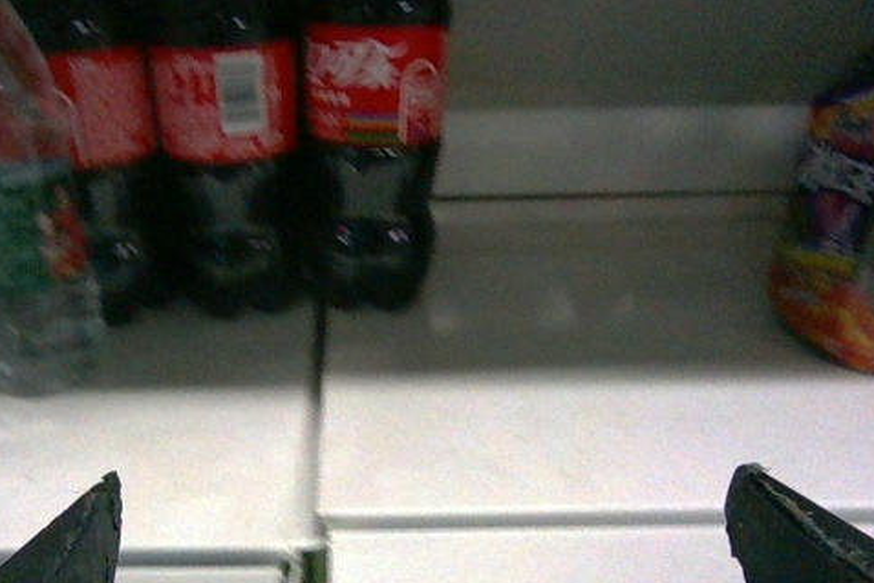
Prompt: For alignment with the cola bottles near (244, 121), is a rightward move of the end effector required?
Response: No

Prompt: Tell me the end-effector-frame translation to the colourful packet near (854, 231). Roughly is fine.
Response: Right: 24 cm, down: 6 cm, forward: 26 cm

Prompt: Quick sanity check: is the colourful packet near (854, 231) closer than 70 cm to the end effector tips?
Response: Yes

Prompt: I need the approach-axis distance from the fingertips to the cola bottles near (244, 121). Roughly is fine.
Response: 31 cm

